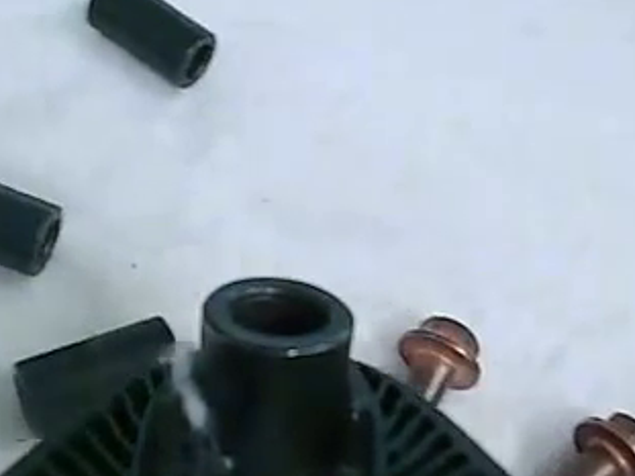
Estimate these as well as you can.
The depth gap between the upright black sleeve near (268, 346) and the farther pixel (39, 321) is 11.0 centimetres.
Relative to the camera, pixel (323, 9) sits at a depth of 31.2 centimetres.
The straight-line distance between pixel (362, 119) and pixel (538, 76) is 7.0 centimetres.
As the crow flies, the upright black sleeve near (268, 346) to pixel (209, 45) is 16.8 centimetres.
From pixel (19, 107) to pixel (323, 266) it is 9.7 centimetres.
